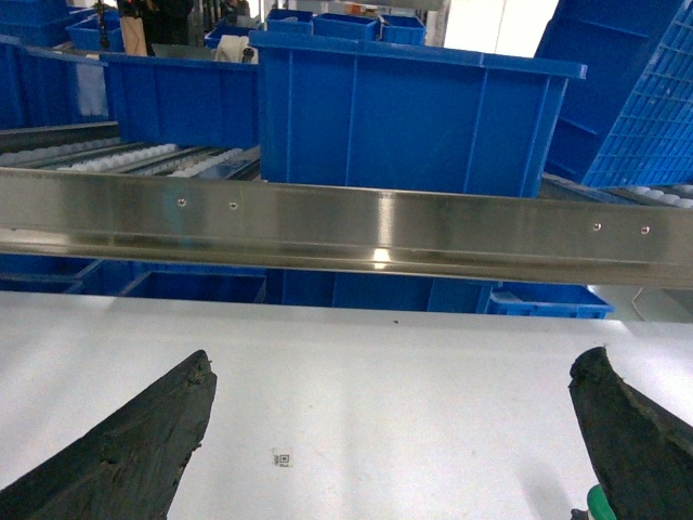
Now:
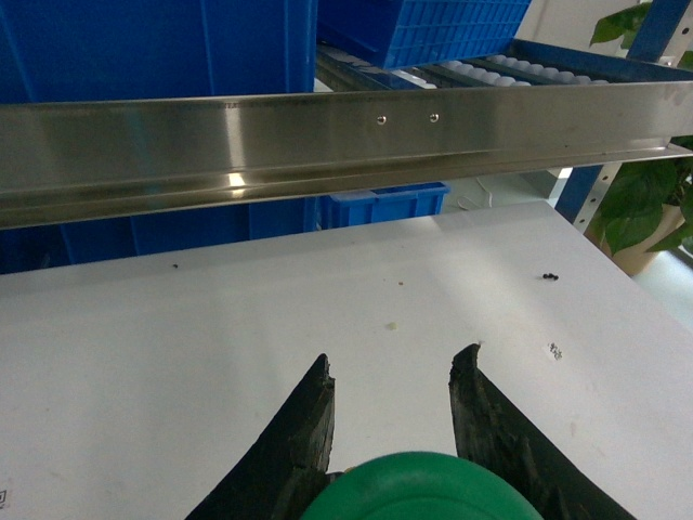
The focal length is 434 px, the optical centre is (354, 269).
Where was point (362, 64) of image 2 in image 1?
[568, 182]
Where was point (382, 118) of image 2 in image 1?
[598, 225]
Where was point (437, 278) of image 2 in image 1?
[633, 376]
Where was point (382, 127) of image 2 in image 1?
[596, 232]
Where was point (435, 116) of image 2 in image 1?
[646, 229]
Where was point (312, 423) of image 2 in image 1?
on the gripper
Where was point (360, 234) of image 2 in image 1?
[552, 324]
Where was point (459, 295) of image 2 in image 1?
[658, 396]
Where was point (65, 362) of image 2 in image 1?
[320, 375]
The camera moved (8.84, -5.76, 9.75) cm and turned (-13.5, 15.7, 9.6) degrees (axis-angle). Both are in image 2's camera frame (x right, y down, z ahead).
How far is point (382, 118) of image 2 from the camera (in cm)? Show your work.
In image 1: (598, 225)
Lens distortion: small
Without the rotation = (598, 225) rotated by (13.5, -15.7, -9.6) degrees = (451, 98)
Parallax in x = 451 - 382 = 69 px
Pixels from centre = 451 - 354 = 97 px
Depth = (focal length × move right - pixels from centre × move ahead) / parallax = (434 × 8.84 - 97 × 9.75) / 69 = (3836.56 - 945.75) / 69 = 2890.81 / 69 = 41.9 cm
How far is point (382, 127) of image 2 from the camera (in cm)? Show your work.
In image 1: (596, 232)
Lens distortion: small
Without the rotation = (596, 232) rotated by (13.5, -15.7, -9.6) degrees = (450, 105)
Parallax in x = 450 - 382 = 68 px
Pixels from centre = 450 - 354 = 96 px
Depth = (focal length × move right - pixels from centre × move ahead) / parallax = (434 × 8.84 - 96 × 9.75) / 68 = (3836.56 - 936) / 68 = 2900.56 / 68 = 42.7 cm
